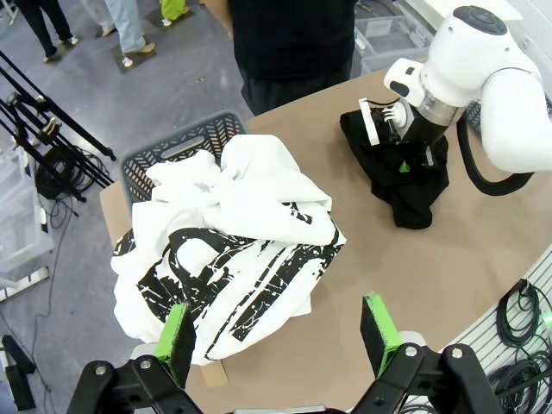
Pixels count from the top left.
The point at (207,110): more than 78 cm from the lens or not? Yep
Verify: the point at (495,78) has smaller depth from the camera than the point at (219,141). Yep
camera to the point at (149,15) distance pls Roughly 205 cm.
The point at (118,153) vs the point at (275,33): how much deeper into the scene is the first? The point at (118,153) is 98 cm farther back.
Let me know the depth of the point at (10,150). The camera is 156 cm from the point at (10,150).
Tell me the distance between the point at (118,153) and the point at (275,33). Looks like 134 cm.
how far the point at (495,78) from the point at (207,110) It comes to 165 cm.
